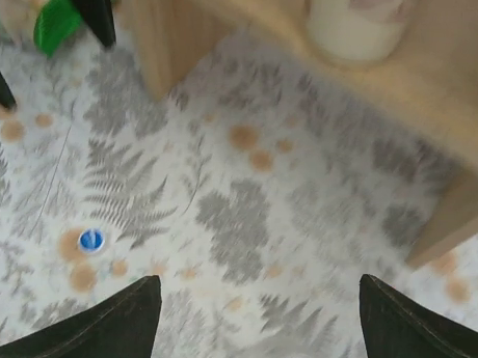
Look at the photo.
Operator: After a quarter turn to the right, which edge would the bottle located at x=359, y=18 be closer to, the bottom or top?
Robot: bottom
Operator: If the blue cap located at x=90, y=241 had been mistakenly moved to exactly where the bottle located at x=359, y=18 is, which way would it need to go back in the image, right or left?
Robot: left
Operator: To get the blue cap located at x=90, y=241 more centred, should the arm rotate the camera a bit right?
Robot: no
